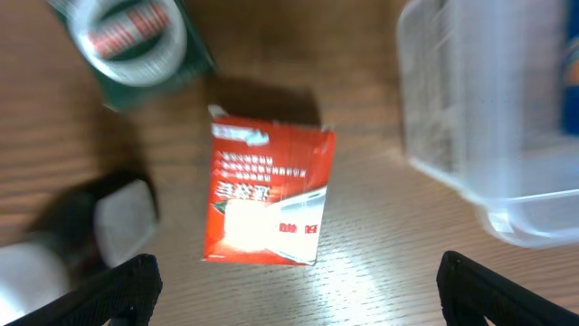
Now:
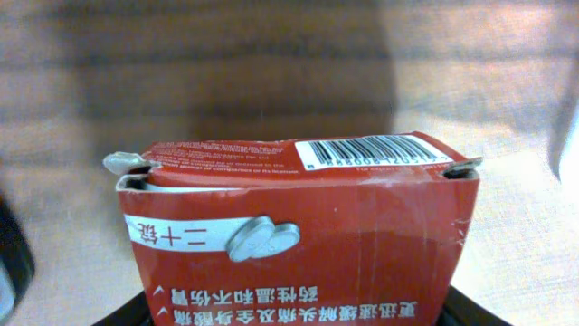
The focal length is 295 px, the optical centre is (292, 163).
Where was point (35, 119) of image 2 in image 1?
[168, 143]
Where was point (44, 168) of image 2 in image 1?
[168, 166]
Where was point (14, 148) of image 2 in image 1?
[157, 157]
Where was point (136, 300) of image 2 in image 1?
on the gripper
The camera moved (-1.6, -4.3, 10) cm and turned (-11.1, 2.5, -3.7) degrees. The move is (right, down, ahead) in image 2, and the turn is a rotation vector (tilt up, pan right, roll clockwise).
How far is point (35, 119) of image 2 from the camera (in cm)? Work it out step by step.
Same point in image 1: (168, 143)
Lens distortion: small
Without the rotation = (168, 143) rotated by (11.1, -2.5, 3.7) degrees = (151, 74)
Shift in x = 151 - 35 = 116 px
Pixels from centre = 151 - 292 = -141 px
Depth = (focal length * move right - pixels from centre * move ahead) / shift = (295 * (-1.6) - (-141) * 10) / 116 = (-472 - (-1410)) / 116 = 938 / 116 = 8.1 cm
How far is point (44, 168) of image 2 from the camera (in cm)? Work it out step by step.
Same point in image 1: (168, 166)
Lens distortion: small
Without the rotation = (168, 166) rotated by (11.1, -2.5, 3.7) degrees = (152, 99)
Shift in x = 152 - 44 = 108 px
Pixels from centre = 152 - 292 = -140 px
Depth = (focal length * move right - pixels from centre * move ahead) / shift = (295 * (-1.6) - (-140) * 10) / 108 = (-472 - (-1400)) / 108 = 928 / 108 = 8.6 cm
